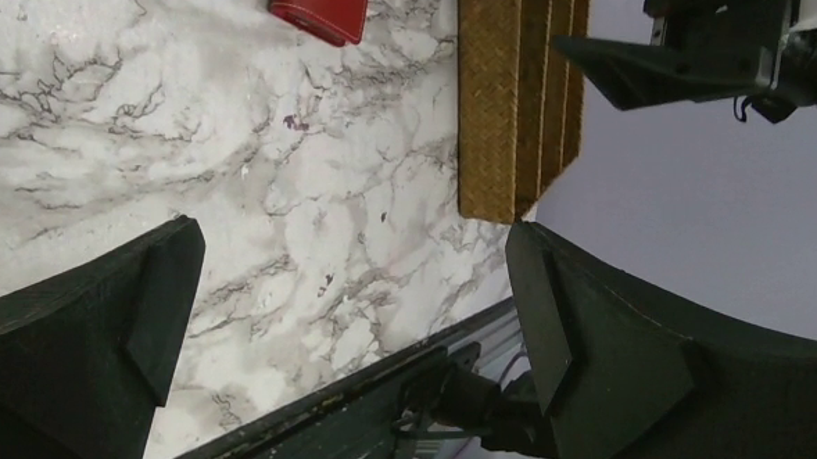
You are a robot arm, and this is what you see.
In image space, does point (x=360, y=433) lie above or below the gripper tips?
below
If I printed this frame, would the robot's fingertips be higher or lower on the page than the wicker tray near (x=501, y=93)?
lower
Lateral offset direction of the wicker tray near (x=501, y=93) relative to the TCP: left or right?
right
